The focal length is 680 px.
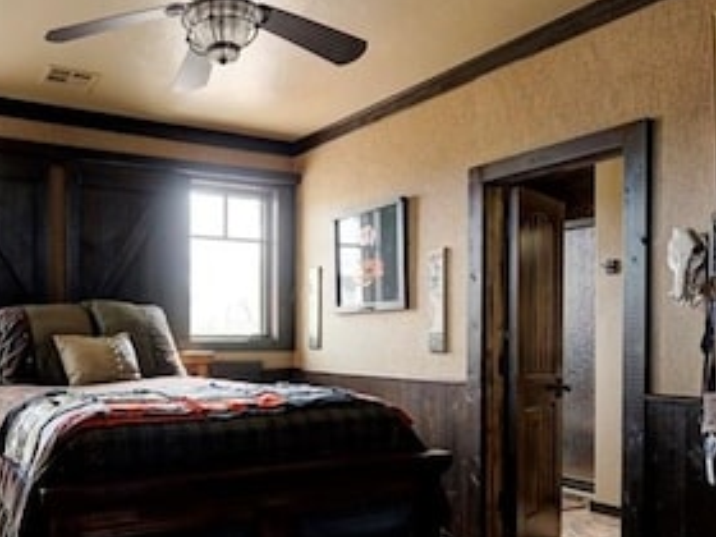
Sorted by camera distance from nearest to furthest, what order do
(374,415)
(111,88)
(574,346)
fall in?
1. (374,415)
2. (111,88)
3. (574,346)

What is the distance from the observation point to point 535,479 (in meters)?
4.20

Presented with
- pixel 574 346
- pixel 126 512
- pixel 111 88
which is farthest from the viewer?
pixel 574 346

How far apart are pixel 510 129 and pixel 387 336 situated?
141cm

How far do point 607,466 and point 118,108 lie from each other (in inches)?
165

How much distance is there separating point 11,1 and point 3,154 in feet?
4.44

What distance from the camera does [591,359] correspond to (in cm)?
579

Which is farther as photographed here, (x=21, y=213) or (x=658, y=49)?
(x=21, y=213)

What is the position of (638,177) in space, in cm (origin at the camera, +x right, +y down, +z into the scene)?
(112, -36, 337)

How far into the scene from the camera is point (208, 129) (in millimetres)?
4981

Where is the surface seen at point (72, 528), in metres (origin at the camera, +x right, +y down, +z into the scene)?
(-0.88, 0.81, 1.90)

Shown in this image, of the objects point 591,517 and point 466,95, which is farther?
point 591,517

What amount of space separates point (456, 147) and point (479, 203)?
1.26ft

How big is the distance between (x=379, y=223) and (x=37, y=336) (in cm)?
227

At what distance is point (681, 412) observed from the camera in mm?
3121

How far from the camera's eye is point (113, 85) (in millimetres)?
4042

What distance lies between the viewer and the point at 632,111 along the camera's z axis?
343 cm

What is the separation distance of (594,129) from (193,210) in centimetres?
266

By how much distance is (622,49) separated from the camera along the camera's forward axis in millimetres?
3485

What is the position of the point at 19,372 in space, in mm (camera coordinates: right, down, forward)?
(-1844, 554, 3373)

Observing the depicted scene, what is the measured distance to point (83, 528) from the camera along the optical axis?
6.31 ft

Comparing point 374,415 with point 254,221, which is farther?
point 254,221

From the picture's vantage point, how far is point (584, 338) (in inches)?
232
